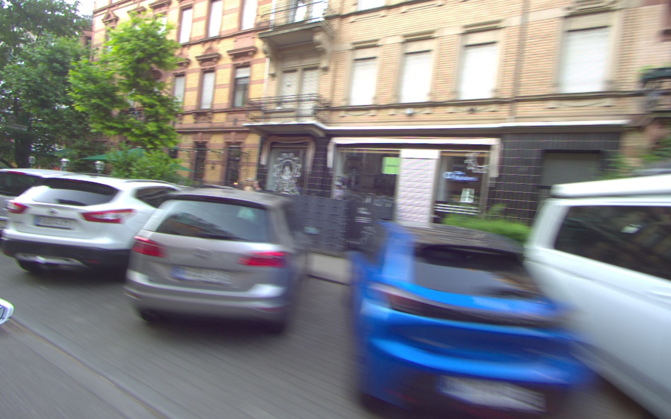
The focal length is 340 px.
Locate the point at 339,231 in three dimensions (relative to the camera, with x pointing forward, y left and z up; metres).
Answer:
(9.37, -0.07, -0.32)

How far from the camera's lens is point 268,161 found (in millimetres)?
15267

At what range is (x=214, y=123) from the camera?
17434 mm

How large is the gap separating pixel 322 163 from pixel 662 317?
12.0 metres

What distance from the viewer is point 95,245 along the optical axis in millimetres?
4779

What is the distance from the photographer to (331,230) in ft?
31.1

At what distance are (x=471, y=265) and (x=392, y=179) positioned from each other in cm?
1547

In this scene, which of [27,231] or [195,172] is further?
[195,172]

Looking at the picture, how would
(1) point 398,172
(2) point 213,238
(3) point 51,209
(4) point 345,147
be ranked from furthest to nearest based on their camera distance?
(4) point 345,147 → (1) point 398,172 → (3) point 51,209 → (2) point 213,238

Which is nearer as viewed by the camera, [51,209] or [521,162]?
[51,209]

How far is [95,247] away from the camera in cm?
478

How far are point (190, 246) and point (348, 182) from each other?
11.5 metres

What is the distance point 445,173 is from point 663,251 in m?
9.88

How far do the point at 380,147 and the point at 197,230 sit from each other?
10220mm

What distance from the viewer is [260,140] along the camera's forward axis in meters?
15.6

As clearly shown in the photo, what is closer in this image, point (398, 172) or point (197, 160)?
point (398, 172)

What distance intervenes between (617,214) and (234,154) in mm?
17852

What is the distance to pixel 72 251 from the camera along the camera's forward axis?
4681 millimetres

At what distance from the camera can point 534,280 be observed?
102 inches

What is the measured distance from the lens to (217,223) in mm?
3456

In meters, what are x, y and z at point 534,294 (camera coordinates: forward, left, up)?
(2.51, -1.44, -0.53)

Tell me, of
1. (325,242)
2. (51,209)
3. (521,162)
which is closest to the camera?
(51,209)

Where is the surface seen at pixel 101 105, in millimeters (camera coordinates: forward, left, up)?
(13842, 9466, 4373)
